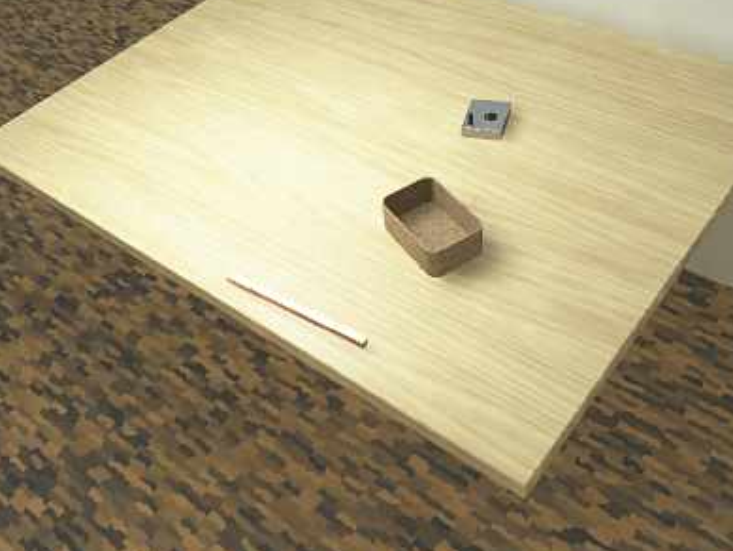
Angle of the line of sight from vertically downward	43 degrees
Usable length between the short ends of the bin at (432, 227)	12.8 cm
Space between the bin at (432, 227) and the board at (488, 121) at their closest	15.5 cm
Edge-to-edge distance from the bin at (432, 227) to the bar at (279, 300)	13.2 cm
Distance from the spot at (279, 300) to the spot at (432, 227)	23.9 cm
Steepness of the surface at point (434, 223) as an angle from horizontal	0 degrees
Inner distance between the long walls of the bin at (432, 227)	8.3 cm
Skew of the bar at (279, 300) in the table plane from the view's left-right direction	35 degrees
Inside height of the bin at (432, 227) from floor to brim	4.6 cm
